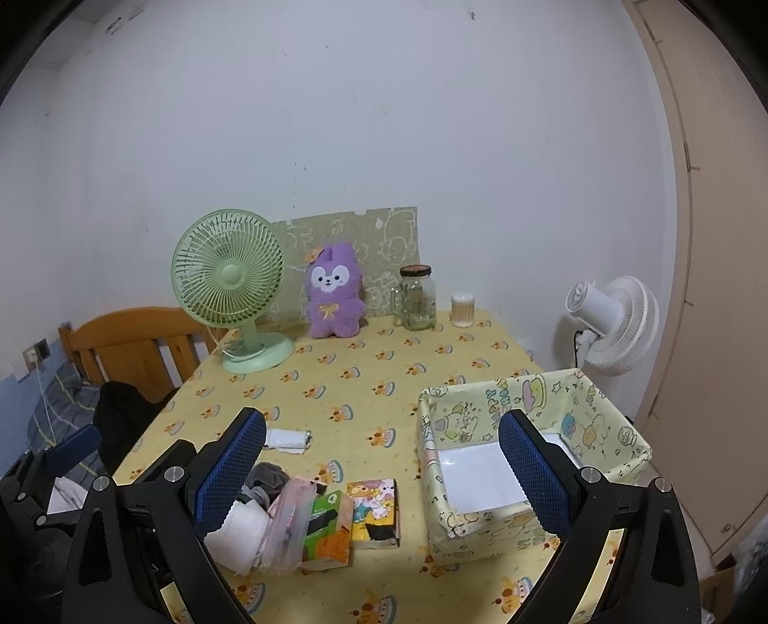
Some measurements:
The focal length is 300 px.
estimated width of the purple plush toy: 121 mm
the purple plush toy span: 220 mm
camera range to the white fan @ (619,313): 592 mm
